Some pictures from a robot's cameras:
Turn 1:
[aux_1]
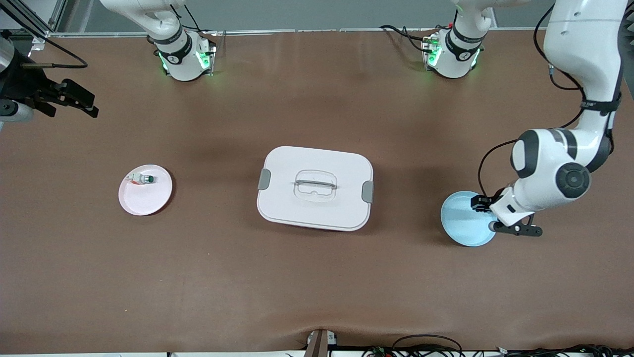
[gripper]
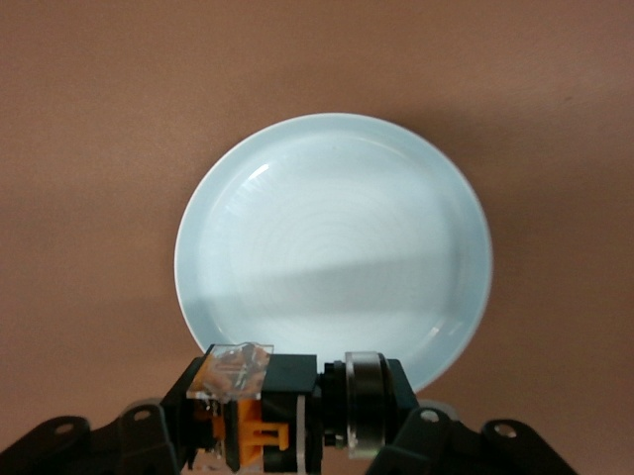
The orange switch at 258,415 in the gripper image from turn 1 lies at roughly 11.8 centimeters from the camera.
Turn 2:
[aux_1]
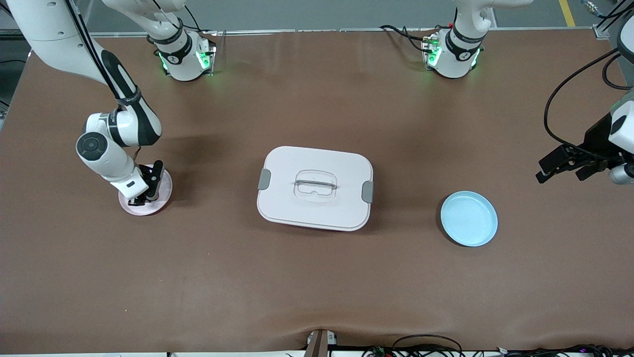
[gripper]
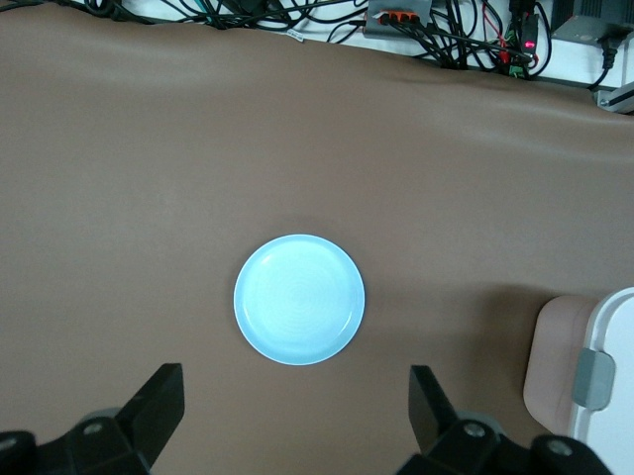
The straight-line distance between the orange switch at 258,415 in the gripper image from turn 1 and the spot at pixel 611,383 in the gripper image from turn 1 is 27.2 centimeters.
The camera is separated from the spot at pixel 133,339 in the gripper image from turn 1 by 25.7 centimeters.
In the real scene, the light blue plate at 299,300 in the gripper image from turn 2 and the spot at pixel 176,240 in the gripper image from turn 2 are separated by 19.9 centimeters, point to point.
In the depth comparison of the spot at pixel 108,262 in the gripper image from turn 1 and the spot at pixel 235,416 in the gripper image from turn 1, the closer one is the spot at pixel 235,416 in the gripper image from turn 1.
